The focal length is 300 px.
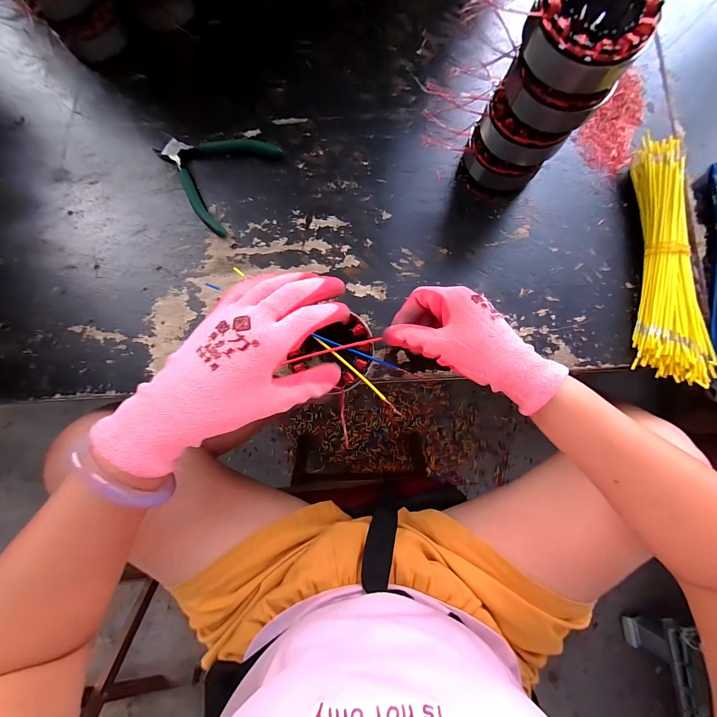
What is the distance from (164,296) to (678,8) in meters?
0.72

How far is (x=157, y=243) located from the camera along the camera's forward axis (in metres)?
0.36

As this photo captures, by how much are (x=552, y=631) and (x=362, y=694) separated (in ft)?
0.90

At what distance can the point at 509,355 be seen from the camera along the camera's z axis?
0.23 m

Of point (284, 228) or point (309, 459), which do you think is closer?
point (284, 228)

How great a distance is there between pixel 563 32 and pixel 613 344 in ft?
0.93

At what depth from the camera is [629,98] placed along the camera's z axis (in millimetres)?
365

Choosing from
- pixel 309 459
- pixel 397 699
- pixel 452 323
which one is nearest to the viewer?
pixel 397 699

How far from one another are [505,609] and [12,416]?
1296mm

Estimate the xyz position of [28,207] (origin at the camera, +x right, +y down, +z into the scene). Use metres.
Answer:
(-0.396, -0.181, 0.363)

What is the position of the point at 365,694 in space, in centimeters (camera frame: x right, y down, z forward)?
(0.4, 18.7, 16.9)

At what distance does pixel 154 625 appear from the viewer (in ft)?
2.73

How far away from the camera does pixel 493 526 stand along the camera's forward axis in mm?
374

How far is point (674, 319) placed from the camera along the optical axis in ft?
1.04

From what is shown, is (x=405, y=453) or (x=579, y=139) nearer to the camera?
(x=579, y=139)

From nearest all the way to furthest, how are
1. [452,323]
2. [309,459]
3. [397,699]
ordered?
[397,699] → [452,323] → [309,459]

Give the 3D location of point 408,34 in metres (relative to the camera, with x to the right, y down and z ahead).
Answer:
(0.066, -0.422, 0.394)

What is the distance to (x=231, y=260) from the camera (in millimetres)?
353

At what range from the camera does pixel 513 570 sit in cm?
34.5

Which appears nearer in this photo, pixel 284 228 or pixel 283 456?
pixel 284 228

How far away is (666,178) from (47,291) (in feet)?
2.31

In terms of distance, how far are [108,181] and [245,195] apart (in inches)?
6.70

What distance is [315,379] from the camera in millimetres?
239
